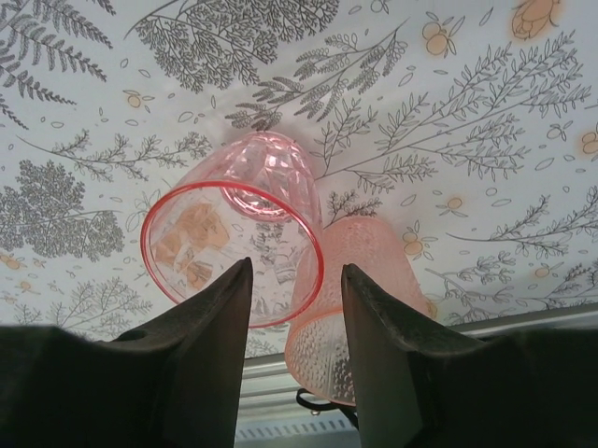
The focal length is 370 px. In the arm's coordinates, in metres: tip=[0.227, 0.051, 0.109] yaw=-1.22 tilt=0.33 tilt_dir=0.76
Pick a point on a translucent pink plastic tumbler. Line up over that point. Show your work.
Translucent pink plastic tumbler: at (228, 219)
Where the gripper would land: (319, 168)
Gap right in the picture ≈ -0.064 m
Gap up in the picture ≈ -0.043 m
Picture right, in the arm's axes = (cos(yaw), sin(yaw)) = (cos(-1.22), sin(-1.22)) = (0.344, -0.939)
Picture up, in the arm's axes = (-sin(yaw), cos(yaw)) = (0.939, 0.344)
Move = gap right × picture right + gap up × picture up = -0.064 × (0.344, -0.939) + (-0.043) × (0.939, 0.344) = (-0.062, 0.045) m
New position = tip + move = (0.227, 0.051) + (-0.062, 0.045) = (0.165, 0.096) m
Distance to move = √((-0.062)² + 0.045²) = 0.077 m
Lined up before moving (within 0.02 m)? 0.077 ≥ 0.02, so no
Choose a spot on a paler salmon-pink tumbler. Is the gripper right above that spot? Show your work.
Paler salmon-pink tumbler: at (377, 254)
Where the gripper would land: (319, 168)
Gap right in the picture ≈ 0.037 m
Gap up in the picture ≈ -0.026 m
Picture right, in the arm's axes = (cos(yaw), sin(yaw)) = (cos(-1.22), sin(-1.22)) = (0.344, -0.939)
Picture up, in the arm's axes = (-sin(yaw), cos(yaw)) = (0.939, 0.344)
Move = gap right × picture right + gap up × picture up = 0.037 × (0.344, -0.939) + (-0.026) × (0.939, 0.344) = (-0.012, -0.044) m
New position = tip + move = (0.227, 0.051) + (-0.012, -0.044) = (0.215, 0.007) m
Distance to move = √((-0.012)² + (-0.044)²) = 0.046 m
Lined up (within 0.02 m)? 0.046 ≥ 0.02, so no
